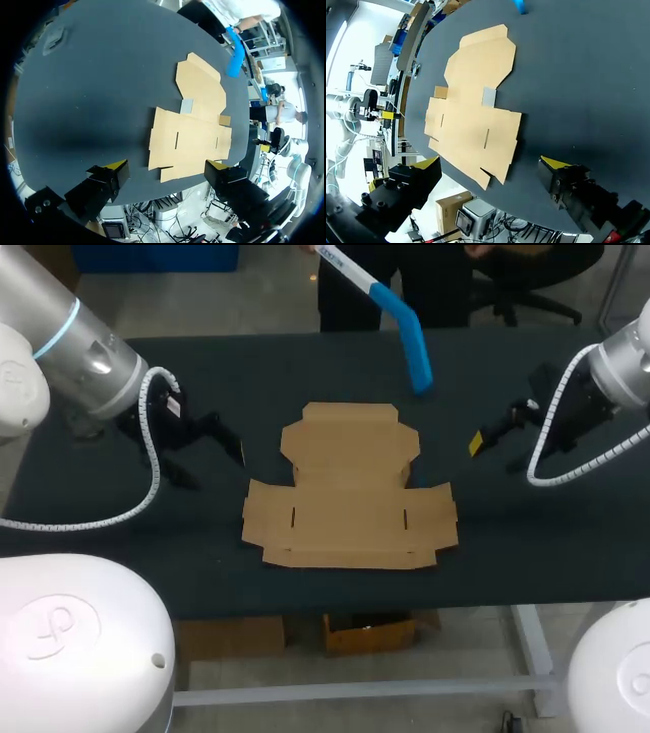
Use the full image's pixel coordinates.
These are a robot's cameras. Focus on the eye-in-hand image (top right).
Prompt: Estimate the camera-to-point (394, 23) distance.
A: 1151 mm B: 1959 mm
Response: B

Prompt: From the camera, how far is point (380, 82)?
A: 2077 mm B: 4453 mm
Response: A

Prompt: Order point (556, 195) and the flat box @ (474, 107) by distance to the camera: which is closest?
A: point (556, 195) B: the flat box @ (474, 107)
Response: A

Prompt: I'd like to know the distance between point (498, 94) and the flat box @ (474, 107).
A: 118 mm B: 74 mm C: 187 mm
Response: B

